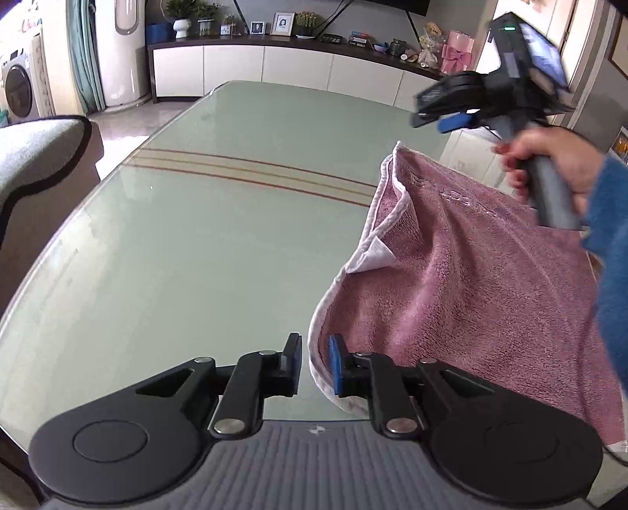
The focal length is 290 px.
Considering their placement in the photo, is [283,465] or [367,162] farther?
[367,162]

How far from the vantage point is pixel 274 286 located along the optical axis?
25.2 cm

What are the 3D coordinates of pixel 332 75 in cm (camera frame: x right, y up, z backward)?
(9.0, 108.4, -137.4)

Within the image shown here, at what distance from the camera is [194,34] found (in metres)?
1.39

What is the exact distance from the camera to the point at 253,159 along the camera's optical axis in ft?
1.21

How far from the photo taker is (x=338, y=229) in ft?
1.01

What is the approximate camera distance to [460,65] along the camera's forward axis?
1.28 meters

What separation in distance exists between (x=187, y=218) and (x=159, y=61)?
1.89 meters

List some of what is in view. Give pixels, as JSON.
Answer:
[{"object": "pale green glass table", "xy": [196, 235]}, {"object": "pink towel", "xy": [471, 282]}, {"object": "grey sofa", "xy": [35, 156]}]

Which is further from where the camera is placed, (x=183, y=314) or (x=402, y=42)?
(x=402, y=42)

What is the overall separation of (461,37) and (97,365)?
2.05m

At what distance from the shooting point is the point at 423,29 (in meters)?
1.25

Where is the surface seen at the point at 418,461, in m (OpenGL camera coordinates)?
(0.022, -0.040, -0.050)

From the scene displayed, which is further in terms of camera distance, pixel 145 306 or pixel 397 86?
pixel 397 86

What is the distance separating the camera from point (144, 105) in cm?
158.4

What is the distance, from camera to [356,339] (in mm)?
187

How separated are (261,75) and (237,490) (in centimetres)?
183.4

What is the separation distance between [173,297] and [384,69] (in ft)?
5.31
